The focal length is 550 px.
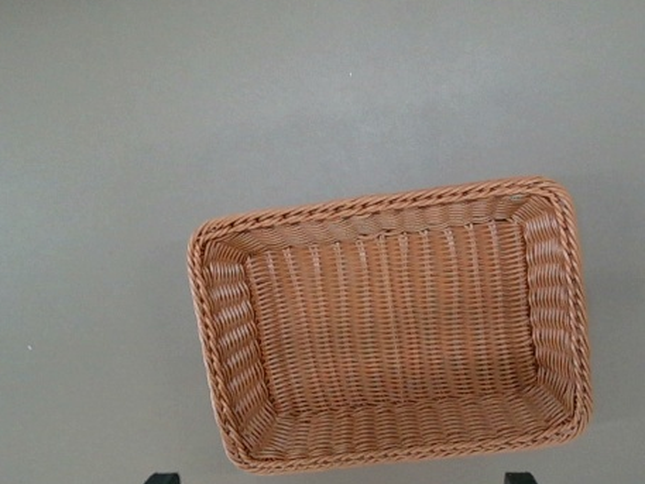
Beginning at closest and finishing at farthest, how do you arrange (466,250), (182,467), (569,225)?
(569,225)
(466,250)
(182,467)

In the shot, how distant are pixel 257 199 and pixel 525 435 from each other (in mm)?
338

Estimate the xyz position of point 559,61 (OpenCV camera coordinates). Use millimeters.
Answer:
(221, -168, 499)

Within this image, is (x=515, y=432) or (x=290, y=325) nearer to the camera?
(x=515, y=432)

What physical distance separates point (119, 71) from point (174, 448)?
38.5 centimetres

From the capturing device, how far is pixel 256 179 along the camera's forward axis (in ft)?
1.80

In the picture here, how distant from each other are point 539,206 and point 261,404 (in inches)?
12.96

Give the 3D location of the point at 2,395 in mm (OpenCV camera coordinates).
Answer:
(-340, 165, 606)

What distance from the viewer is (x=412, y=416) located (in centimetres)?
52.1

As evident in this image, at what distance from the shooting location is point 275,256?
1.793 ft

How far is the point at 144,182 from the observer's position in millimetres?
565

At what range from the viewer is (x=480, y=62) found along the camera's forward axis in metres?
0.51

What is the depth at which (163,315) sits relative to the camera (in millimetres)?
573

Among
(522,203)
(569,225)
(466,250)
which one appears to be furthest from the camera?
(466,250)

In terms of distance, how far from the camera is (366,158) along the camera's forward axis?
532 mm

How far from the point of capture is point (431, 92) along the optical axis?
51.8 cm

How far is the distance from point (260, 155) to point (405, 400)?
28.2 centimetres

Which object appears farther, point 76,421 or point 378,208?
point 76,421

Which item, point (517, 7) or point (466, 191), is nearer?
point (466, 191)

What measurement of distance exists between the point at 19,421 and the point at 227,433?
10.06 inches

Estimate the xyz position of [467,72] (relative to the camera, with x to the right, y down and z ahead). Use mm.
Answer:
(137, -159, 512)

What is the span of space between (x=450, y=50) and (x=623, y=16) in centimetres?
16.0

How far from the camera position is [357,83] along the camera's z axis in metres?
0.53
